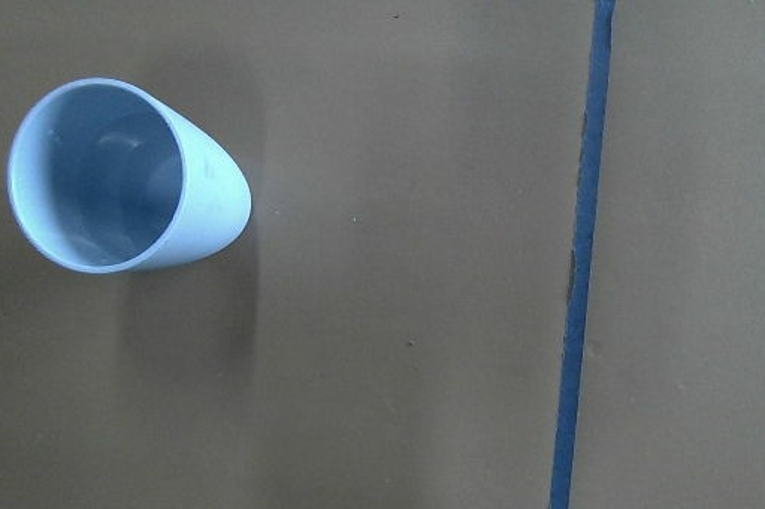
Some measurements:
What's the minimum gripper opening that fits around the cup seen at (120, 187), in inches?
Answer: 3.9 inches
